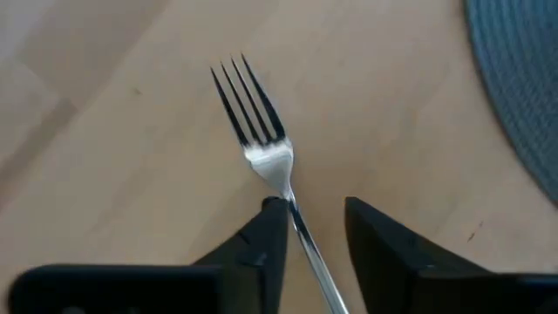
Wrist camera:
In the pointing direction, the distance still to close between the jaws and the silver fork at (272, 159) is 43 mm.
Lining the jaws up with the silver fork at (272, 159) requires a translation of 15 mm left and 5 mm up.
